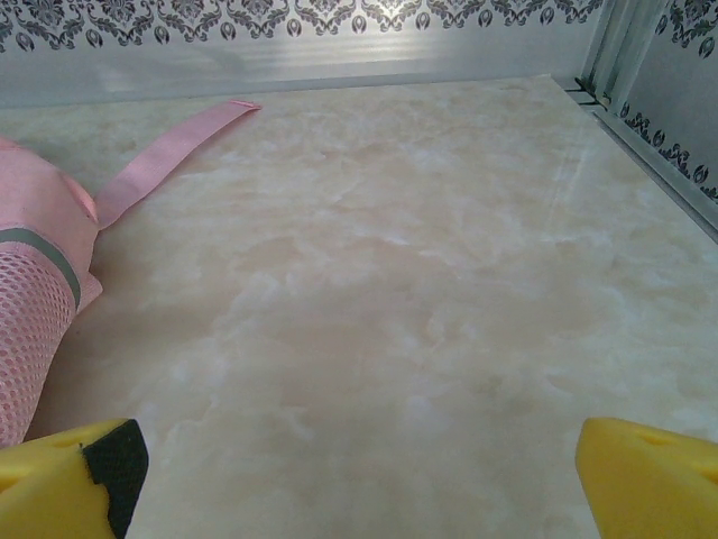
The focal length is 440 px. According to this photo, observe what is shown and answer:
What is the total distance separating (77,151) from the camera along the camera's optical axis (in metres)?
0.347

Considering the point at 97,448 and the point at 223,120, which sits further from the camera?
the point at 223,120

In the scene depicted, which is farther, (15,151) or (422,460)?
(15,151)

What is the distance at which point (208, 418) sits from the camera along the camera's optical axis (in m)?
0.183

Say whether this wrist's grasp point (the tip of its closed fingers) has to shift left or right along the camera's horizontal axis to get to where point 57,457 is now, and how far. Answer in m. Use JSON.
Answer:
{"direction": "left", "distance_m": 0.053}

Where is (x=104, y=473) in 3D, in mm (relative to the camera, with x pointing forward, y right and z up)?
(81, -48, -38)

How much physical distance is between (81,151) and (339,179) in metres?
0.214

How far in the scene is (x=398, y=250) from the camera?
25.5cm

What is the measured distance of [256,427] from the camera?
0.180 m

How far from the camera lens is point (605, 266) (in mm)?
243

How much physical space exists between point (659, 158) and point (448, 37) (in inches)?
8.94

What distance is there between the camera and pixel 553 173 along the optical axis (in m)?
0.310

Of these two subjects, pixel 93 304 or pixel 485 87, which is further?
pixel 485 87

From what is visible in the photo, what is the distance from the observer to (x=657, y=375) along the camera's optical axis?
19.3 centimetres

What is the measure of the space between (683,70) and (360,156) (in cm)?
29.5

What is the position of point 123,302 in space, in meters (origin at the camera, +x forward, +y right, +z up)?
(0.230, -0.125, -0.017)

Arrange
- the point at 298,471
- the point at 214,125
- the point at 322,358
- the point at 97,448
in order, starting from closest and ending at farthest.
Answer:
the point at 97,448
the point at 298,471
the point at 322,358
the point at 214,125

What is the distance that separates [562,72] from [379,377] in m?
0.433

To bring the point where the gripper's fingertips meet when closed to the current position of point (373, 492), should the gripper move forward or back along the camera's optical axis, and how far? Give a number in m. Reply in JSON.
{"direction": "forward", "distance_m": 0.067}

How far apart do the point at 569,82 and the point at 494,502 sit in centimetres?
45.6

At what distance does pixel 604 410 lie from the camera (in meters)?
0.182

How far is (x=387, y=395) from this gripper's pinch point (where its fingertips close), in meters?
0.098

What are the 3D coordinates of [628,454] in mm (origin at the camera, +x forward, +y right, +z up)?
(77, 47, -33)

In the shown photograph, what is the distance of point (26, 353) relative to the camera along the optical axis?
0.155 metres

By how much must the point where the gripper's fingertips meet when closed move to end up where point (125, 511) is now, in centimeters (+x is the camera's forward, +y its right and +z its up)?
(-0.6, -4.9, -1.3)

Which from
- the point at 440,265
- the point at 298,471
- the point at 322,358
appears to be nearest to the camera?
the point at 298,471

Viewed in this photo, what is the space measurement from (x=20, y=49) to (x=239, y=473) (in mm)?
460
